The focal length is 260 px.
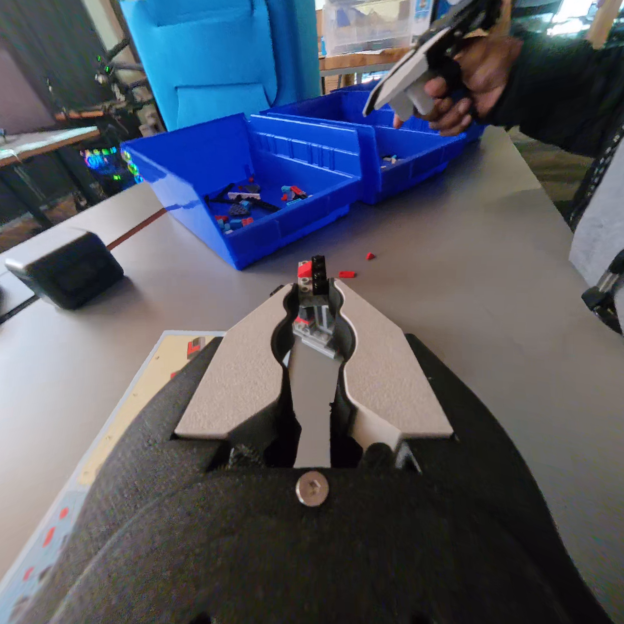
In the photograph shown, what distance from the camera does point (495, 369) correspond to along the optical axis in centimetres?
19.3

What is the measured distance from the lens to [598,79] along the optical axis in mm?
292

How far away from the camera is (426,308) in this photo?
241mm

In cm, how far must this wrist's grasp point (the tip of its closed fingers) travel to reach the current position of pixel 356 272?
14.7

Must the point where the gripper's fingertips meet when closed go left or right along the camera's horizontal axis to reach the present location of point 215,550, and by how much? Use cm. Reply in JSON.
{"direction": "left", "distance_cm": 1.6}

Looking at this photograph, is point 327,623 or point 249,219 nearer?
point 327,623

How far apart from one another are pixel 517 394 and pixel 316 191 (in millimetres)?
369

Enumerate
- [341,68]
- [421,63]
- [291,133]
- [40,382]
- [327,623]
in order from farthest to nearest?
[341,68]
[291,133]
[421,63]
[40,382]
[327,623]

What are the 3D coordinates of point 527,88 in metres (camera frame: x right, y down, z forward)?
(0.256, -0.266, 0.311)

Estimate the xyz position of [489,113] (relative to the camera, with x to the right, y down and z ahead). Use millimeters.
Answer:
(233, -260, 343)

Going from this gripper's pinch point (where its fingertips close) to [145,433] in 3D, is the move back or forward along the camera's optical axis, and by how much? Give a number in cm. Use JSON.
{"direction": "back", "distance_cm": 8.8}

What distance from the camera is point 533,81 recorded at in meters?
0.306

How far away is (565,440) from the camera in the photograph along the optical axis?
15.7 centimetres

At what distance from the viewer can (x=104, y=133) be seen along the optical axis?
2626 mm

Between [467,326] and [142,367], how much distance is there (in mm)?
280

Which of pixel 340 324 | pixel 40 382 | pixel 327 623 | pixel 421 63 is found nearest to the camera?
pixel 327 623

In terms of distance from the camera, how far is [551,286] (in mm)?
246

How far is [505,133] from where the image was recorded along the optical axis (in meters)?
0.582

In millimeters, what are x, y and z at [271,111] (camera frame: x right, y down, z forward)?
(-75, -372, 486)

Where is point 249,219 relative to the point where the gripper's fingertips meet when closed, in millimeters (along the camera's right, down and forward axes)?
(-89, -116, 220)

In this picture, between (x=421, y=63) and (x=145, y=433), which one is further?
(x=421, y=63)

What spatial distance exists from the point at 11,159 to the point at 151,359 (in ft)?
6.483

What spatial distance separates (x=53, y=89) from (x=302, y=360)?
4384mm

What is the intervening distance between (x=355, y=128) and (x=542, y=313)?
0.280 meters

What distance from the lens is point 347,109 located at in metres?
0.558

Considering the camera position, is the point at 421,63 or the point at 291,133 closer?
the point at 421,63

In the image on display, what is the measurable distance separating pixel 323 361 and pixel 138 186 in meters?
0.607
